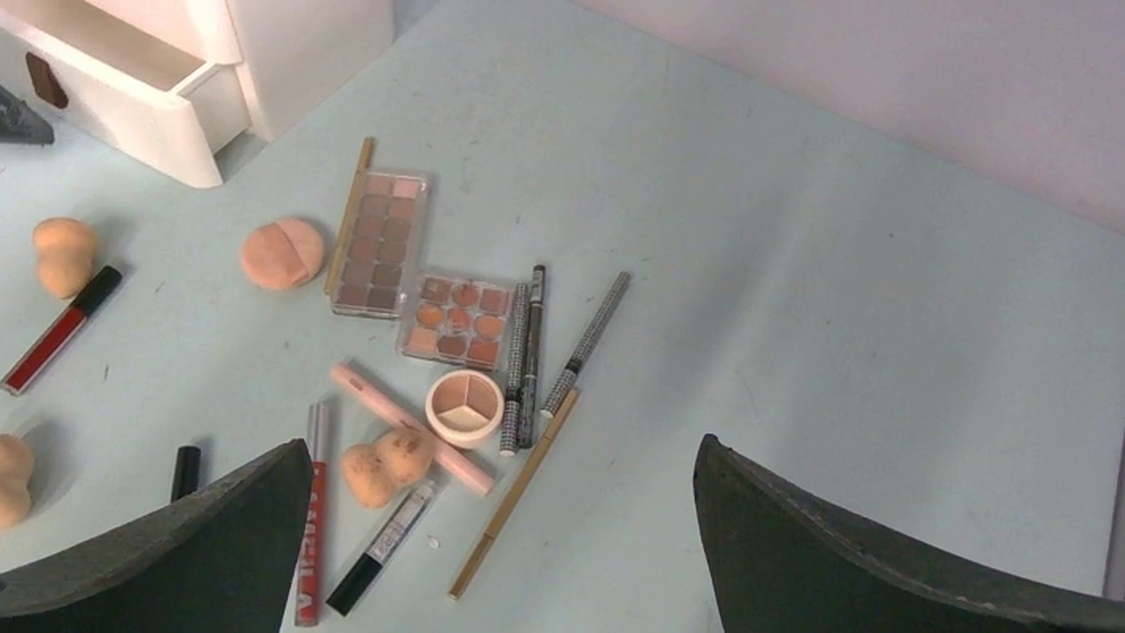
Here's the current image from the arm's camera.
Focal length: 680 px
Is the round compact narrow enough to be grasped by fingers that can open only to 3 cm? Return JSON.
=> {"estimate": false}
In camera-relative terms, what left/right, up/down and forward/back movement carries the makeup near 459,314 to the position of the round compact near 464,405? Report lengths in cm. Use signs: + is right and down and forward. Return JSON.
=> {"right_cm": 0.6, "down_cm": 6.2, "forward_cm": -4.2}
